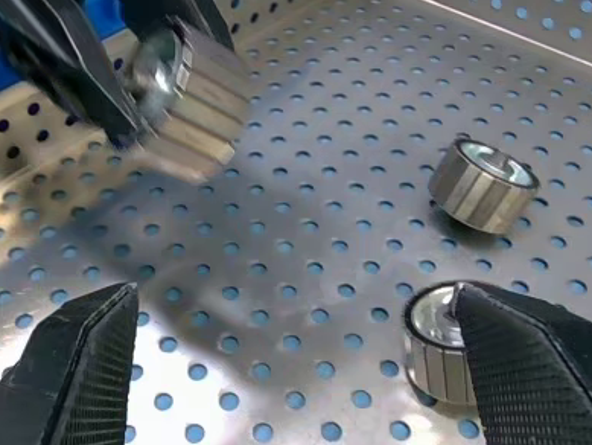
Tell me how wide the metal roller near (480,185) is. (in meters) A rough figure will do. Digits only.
0.03
